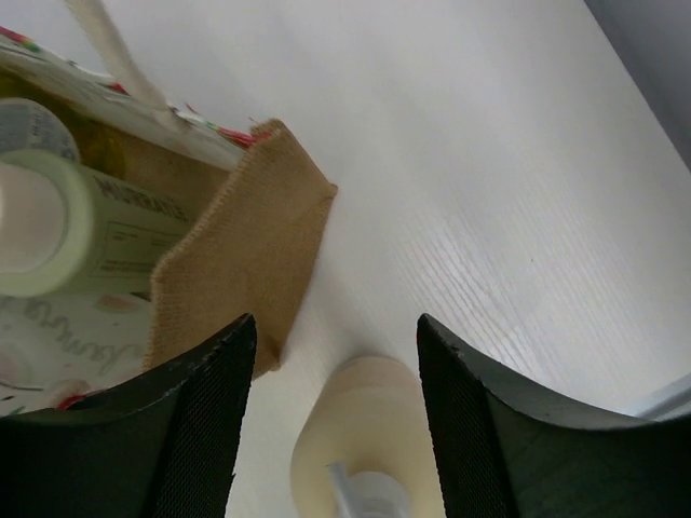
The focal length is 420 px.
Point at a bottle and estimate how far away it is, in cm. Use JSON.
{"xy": [82, 231], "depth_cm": 19.1}
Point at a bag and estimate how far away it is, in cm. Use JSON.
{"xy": [257, 199], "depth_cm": 17.8}
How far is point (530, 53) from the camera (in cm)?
30.0
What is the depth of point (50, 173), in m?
0.19
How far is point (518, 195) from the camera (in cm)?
29.6
